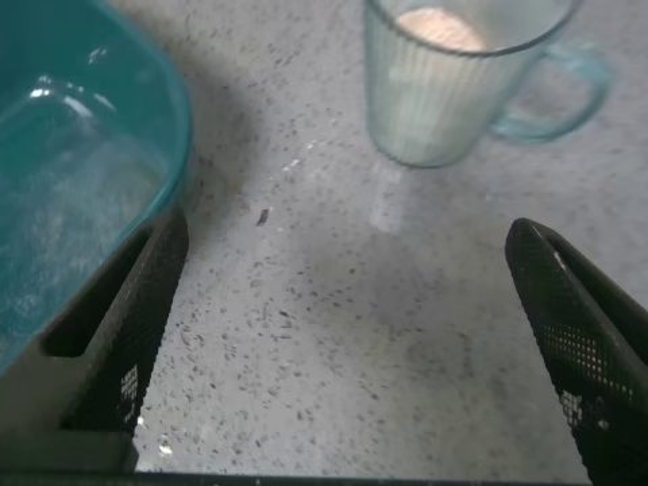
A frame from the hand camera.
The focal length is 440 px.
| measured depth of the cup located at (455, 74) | 170 millimeters. |
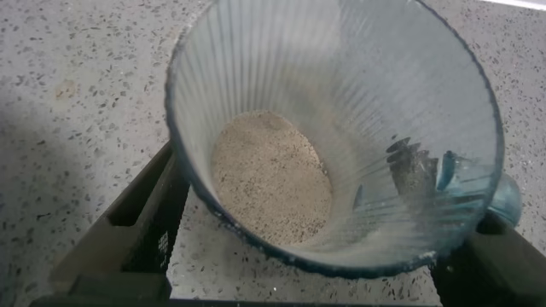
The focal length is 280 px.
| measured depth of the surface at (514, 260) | 70 millimeters. |
